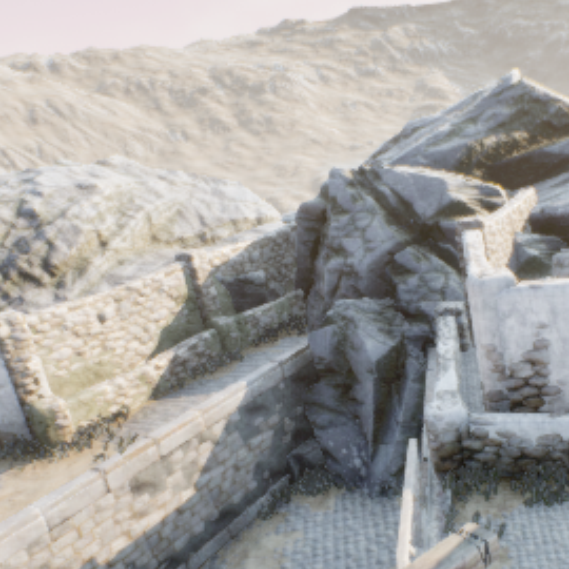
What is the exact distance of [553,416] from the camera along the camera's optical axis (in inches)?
400

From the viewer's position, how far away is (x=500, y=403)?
10.7 metres

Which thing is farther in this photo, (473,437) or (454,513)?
(473,437)

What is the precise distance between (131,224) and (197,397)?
1098cm

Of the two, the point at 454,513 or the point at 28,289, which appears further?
the point at 28,289

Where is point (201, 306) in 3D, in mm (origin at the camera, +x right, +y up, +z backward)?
(-2412, -761, -21091)

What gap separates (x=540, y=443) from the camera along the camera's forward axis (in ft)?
33.3

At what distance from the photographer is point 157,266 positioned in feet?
79.9

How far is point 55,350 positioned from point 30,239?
8.65 meters

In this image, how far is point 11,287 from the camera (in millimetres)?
23339

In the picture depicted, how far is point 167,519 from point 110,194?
16.2 metres

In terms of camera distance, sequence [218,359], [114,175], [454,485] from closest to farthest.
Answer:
[454,485], [218,359], [114,175]

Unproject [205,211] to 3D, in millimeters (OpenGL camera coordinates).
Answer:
(-3165, 2951, -29739)

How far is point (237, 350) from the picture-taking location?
2066 cm

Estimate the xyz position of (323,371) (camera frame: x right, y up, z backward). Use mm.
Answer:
(1170, -2535, -19009)

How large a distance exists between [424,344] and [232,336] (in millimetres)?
6133

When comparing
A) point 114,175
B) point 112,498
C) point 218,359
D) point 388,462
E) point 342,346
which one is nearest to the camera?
point 112,498

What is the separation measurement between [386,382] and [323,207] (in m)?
6.87

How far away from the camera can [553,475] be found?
31.8 feet

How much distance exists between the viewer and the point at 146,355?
771 inches

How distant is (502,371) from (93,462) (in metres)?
9.29

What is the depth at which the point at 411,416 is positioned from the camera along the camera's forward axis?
56.3 ft

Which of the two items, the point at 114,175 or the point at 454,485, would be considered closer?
the point at 454,485
